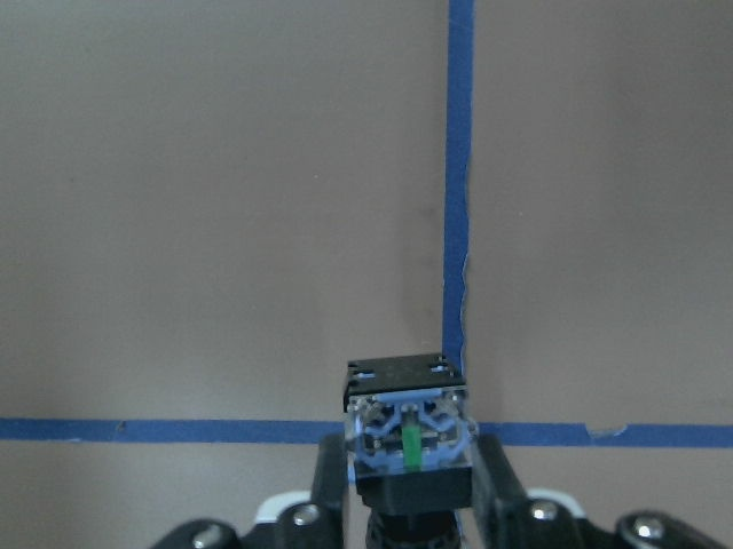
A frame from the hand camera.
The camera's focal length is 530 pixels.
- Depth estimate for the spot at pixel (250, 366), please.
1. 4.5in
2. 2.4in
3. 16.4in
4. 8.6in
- 4
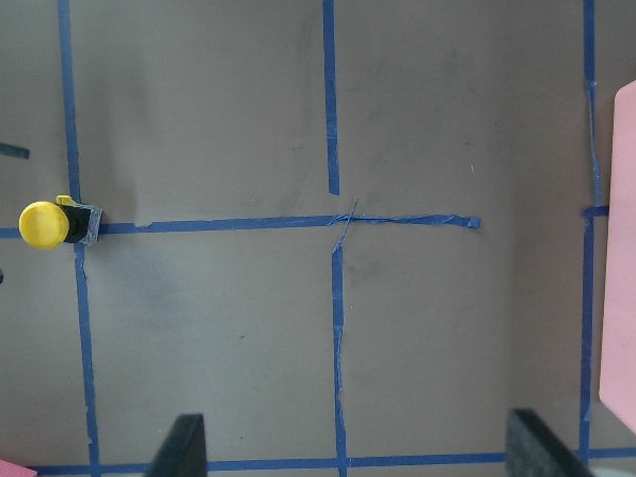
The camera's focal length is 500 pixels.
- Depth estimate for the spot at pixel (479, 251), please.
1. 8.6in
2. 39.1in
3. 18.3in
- 3
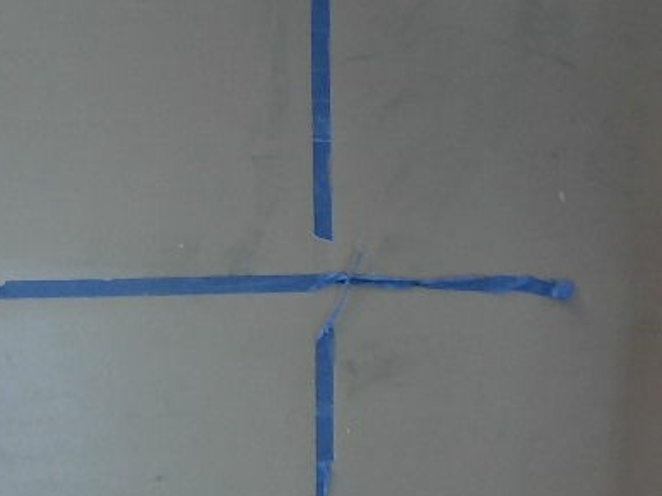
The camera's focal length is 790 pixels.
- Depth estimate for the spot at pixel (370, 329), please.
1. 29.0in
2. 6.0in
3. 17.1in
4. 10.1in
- 3
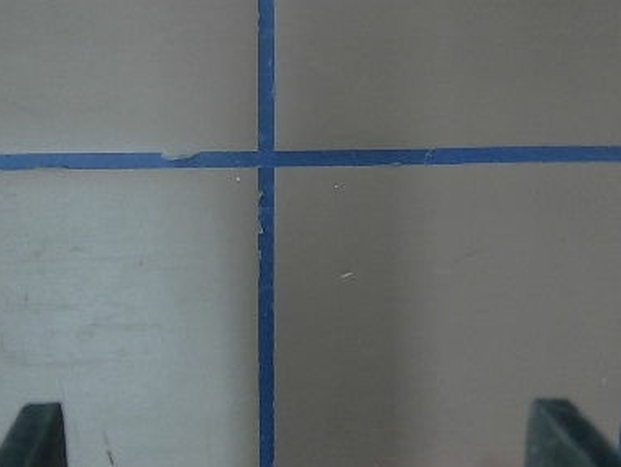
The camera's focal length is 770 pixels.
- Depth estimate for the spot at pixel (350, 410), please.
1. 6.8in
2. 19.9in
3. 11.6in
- 2
